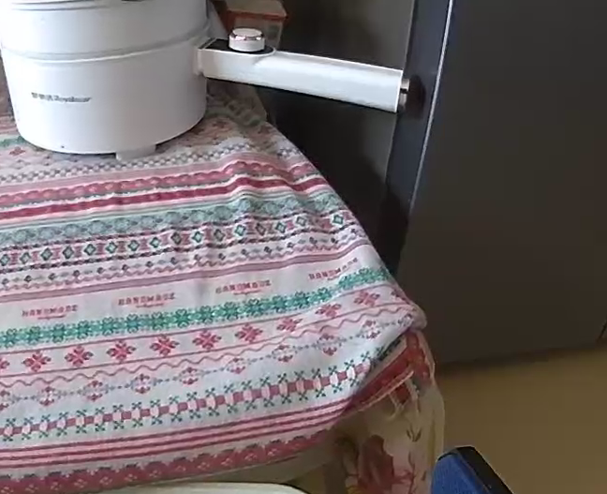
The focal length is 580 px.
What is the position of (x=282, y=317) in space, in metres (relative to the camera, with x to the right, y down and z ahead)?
(-0.014, 0.049, 0.399)

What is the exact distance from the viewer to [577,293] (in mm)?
742

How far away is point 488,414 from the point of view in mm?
743

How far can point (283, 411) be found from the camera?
1.101ft

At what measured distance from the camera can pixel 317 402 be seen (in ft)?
1.13

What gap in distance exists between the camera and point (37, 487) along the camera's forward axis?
0.926 feet

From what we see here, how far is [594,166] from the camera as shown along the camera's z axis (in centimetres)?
60.8

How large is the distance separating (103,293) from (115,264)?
33mm

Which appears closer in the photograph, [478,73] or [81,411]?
[81,411]

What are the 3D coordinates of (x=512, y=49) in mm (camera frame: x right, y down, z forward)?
(202, -184, 496)

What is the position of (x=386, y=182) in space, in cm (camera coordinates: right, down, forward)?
(9.3, -7.2, 63.7)

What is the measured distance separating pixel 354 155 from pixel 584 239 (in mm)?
315

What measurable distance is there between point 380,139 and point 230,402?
1.324 feet

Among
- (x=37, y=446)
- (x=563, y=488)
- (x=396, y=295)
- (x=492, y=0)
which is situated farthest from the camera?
(x=563, y=488)

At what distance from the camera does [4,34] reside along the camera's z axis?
1.579 ft

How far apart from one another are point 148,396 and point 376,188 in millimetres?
414

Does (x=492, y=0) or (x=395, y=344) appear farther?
(x=492, y=0)

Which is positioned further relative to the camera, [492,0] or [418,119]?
[418,119]

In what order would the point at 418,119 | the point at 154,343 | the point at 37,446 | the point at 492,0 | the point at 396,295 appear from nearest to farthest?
the point at 37,446
the point at 154,343
the point at 396,295
the point at 492,0
the point at 418,119

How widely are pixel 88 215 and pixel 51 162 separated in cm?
11.5

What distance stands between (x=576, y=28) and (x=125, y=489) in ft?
1.82

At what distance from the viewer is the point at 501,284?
2.238ft

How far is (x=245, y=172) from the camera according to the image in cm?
54.8
